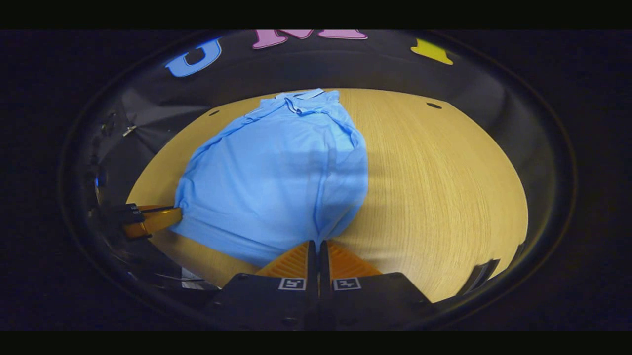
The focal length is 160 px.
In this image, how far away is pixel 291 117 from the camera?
37.2 cm

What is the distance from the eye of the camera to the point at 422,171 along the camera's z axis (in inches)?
8.35

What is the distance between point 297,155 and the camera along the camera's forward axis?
0.883 feet

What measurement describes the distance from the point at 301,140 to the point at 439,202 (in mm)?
269

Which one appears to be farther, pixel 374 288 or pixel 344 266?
pixel 344 266

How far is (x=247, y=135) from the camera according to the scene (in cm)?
33.9

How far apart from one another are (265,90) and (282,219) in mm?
678

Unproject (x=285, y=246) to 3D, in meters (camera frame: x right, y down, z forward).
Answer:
(-0.036, 0.085, 0.165)

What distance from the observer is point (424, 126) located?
0.292 meters

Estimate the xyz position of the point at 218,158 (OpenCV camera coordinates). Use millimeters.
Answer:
(-214, -58, 292)

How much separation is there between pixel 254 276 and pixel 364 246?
0.124 m

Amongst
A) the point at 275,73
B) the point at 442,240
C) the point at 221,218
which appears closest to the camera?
the point at 442,240

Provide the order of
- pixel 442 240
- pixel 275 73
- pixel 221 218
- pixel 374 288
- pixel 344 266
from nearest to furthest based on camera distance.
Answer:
pixel 374 288 → pixel 344 266 → pixel 442 240 → pixel 221 218 → pixel 275 73

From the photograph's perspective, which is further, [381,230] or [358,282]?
[381,230]

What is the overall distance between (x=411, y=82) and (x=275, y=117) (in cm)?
54.9

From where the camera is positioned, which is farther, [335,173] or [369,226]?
[335,173]

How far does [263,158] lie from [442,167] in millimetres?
325

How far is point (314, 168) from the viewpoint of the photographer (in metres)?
0.244

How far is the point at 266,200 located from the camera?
0.214m

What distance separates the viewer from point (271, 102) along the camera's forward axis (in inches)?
18.02

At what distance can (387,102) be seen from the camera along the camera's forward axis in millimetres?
397

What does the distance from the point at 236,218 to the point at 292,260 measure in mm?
134

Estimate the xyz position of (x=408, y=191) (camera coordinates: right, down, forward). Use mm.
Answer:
(127, 15, 194)
